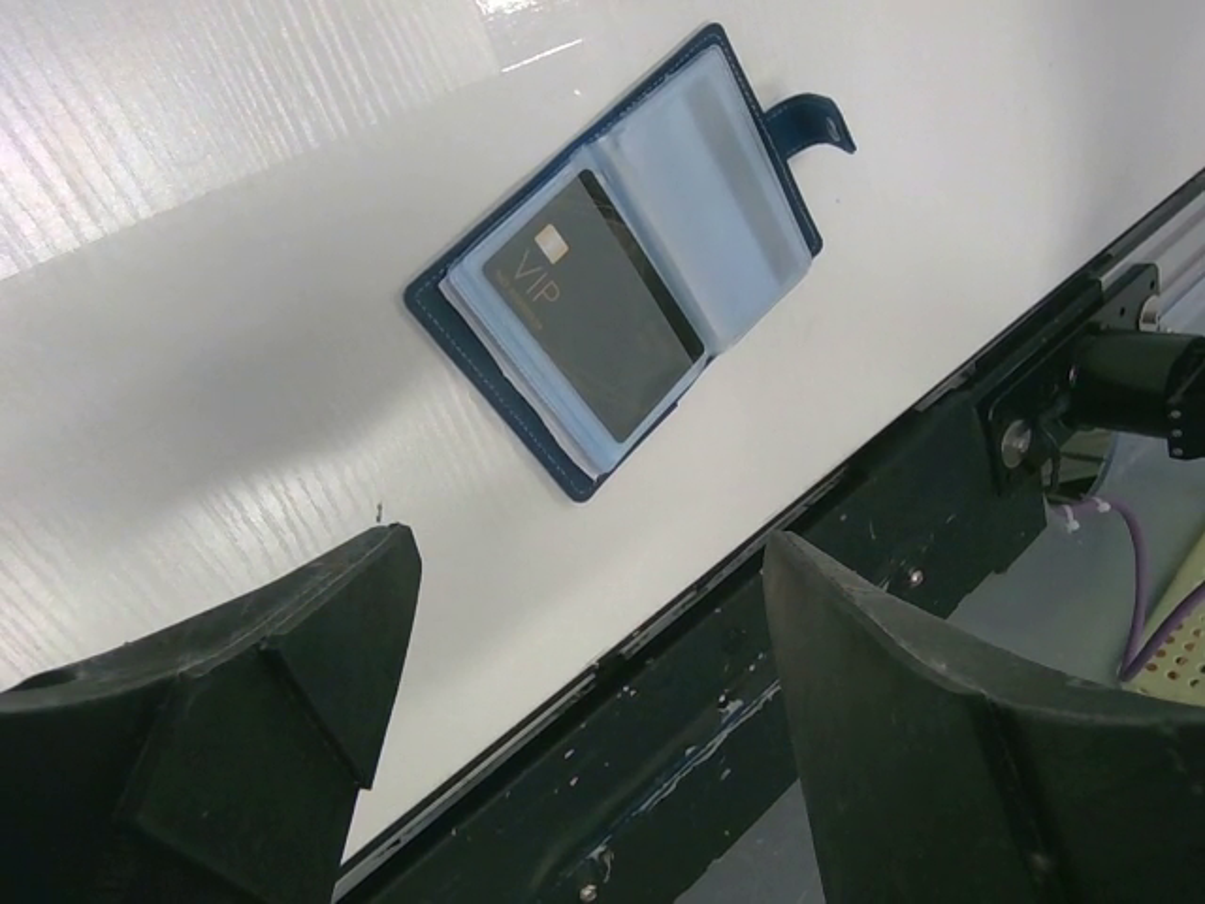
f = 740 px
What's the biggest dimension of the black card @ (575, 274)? About 83mm
